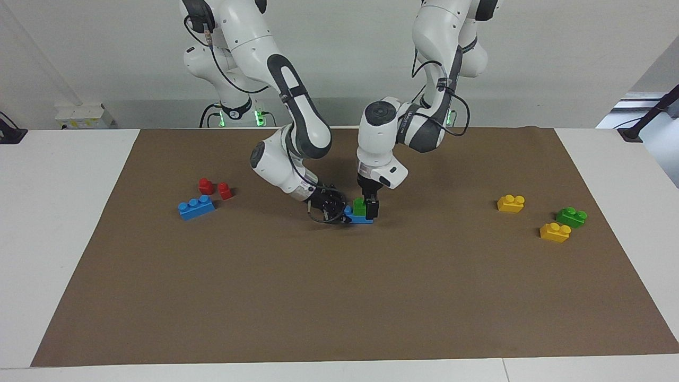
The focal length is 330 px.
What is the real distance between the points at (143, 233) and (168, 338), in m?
0.33
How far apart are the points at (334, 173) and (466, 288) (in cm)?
53.6
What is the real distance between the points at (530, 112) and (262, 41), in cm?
193.5
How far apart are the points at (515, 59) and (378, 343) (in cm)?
168.7
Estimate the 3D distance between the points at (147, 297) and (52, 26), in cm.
145.4
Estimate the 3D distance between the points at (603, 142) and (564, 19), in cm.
75.0
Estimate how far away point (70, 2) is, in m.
1.42
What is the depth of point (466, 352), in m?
0.79
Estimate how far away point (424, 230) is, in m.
0.99
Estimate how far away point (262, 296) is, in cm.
86.7
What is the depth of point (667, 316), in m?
0.86
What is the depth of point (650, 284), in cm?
91.4
